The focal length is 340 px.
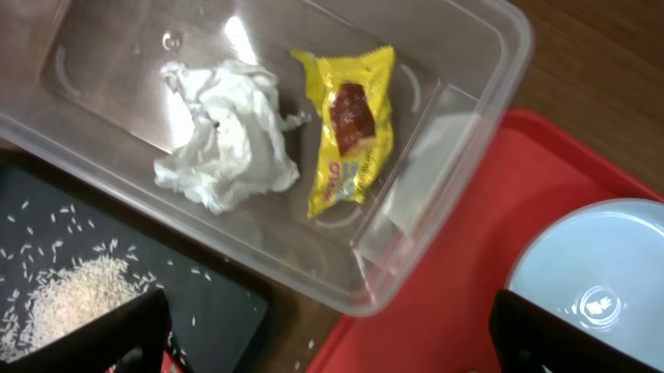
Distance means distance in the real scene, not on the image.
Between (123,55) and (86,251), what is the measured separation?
163 millimetres

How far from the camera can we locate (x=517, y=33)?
0.17 meters

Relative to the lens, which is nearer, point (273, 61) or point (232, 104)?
point (232, 104)

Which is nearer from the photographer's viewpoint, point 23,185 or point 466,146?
point 466,146

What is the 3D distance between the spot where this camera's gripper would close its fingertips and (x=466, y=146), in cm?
12.7

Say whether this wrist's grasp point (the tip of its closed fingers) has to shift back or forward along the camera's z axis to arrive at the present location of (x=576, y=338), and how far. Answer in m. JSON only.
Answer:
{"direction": "back", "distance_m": 0.030}

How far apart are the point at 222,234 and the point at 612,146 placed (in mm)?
316

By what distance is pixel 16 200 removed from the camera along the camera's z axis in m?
0.27

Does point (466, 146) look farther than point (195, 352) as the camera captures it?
No

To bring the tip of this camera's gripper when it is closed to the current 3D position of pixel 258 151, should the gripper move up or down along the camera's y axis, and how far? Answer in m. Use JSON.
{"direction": "up", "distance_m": 0.056}

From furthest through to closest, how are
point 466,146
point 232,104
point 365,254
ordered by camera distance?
point 365,254
point 232,104
point 466,146

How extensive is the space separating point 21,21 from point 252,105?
0.22m

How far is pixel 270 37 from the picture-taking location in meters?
0.27

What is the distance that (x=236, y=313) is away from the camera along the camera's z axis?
282 mm

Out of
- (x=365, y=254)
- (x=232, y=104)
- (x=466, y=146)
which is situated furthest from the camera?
(x=365, y=254)

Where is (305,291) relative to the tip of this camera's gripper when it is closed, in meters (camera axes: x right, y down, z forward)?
(-0.014, 0.023, 0.088)

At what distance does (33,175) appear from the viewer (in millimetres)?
272

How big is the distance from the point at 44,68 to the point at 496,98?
33.4 centimetres

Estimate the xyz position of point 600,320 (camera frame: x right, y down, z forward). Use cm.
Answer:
(22.9, 11.5, 28.5)

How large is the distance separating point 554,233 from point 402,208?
14.9 cm

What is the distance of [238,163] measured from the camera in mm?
208

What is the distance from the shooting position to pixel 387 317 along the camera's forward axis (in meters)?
0.28

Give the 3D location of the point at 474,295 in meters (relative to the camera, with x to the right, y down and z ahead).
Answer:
(0.120, 0.092, 0.284)

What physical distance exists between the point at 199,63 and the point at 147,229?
14.2cm

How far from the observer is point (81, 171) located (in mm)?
176

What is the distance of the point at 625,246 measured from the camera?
0.917ft

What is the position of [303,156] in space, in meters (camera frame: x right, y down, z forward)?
(-0.024, -0.025, 0.275)
